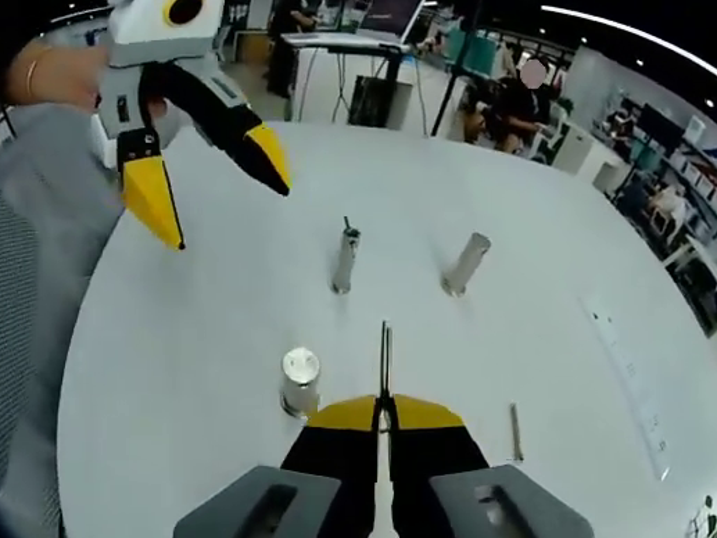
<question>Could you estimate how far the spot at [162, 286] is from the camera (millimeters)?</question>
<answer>221 millimeters</answer>
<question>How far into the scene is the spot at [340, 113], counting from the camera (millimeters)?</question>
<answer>1872 millimeters</answer>
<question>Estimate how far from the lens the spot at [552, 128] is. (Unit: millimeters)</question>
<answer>2650 millimeters</answer>
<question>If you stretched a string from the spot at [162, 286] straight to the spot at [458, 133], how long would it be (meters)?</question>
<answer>2.343 meters</answer>
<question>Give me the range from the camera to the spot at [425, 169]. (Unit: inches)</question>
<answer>18.1 inches</answer>
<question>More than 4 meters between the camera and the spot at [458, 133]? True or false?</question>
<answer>False</answer>
